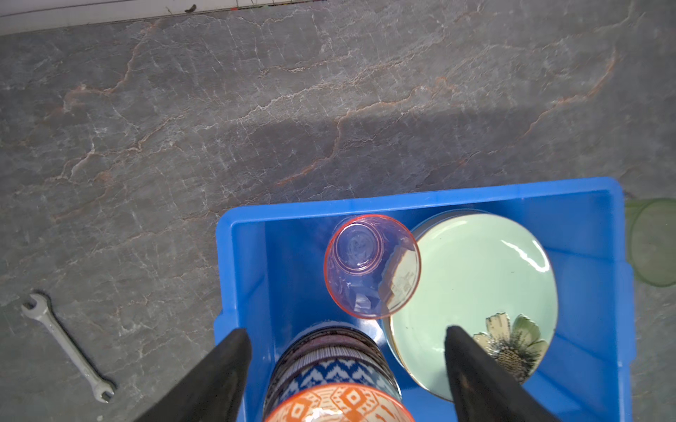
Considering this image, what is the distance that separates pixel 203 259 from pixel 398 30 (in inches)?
13.81

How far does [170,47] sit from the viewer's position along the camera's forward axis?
0.885 ft

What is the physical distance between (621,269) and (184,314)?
0.453 meters

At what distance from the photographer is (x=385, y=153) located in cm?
29.7

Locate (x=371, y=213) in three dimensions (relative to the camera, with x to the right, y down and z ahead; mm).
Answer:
(25, 5, 198)

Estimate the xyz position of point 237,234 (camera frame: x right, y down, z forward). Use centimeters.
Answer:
(-8.6, 2.0, 19.5)

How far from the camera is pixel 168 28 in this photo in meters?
0.269

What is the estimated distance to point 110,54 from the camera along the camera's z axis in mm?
264

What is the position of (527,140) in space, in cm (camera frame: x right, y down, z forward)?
(24.7, -8.4, 31.7)

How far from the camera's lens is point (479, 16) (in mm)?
307

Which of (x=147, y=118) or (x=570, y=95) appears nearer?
(x=147, y=118)

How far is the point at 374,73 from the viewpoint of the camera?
29.4 centimetres

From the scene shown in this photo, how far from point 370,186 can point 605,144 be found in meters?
0.337

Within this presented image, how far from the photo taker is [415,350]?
10.33 inches

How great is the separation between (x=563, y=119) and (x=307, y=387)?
1.396ft

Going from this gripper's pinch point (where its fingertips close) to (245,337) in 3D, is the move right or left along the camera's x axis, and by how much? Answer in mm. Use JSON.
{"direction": "left", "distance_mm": 37}

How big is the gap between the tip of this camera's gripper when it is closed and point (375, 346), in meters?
0.154

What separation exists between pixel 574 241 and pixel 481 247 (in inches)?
3.57

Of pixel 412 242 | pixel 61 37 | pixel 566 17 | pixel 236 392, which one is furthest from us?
pixel 566 17

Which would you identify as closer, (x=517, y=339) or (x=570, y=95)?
(x=517, y=339)

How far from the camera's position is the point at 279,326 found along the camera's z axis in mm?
281

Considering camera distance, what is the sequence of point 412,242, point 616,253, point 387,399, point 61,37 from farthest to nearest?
point 61,37 → point 616,253 → point 412,242 → point 387,399

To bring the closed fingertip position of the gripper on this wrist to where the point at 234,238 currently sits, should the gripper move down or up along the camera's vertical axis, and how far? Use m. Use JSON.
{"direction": "up", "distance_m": 0.028}

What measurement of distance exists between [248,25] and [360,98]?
0.501 feet

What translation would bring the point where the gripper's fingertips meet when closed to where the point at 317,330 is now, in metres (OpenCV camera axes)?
(-0.023, 0.055, 0.126)

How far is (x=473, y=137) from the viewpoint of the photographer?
1.012 feet
